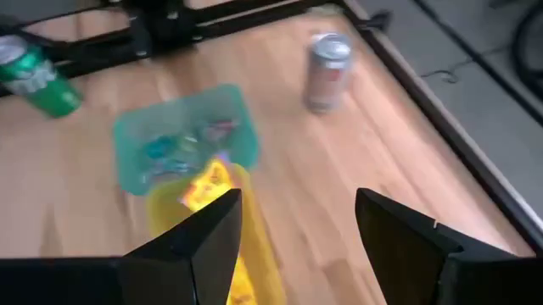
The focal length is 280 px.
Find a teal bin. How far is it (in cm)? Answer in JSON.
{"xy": [170, 135], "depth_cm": 43.7}
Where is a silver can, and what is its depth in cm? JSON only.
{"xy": [331, 54], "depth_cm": 37.1}
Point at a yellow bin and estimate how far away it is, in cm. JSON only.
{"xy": [168, 212], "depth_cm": 35.5}
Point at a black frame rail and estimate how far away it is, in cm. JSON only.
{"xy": [168, 25], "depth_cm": 50.4}
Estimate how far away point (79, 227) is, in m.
0.382
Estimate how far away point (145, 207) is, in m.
0.396
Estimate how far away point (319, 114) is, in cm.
47.4
